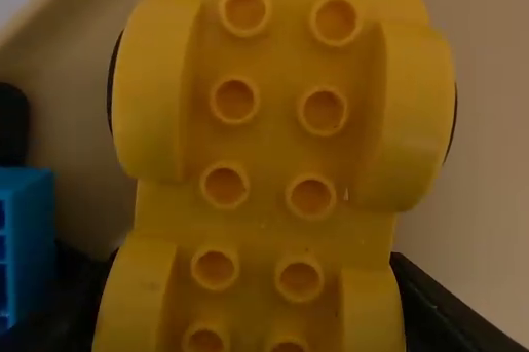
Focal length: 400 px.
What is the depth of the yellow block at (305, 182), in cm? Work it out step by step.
Actual span ≈ 5.2 cm
Edges: (123, 169), (427, 192)
Span in pixels = √((427 - 123)² + (192 - 169)²) = 305 px
Depth = focal length · actual span / span in pixels = 400 · 5.2 / 305 = 6.8 cm
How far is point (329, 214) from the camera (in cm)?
7.3
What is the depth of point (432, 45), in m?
0.065
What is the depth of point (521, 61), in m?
0.092
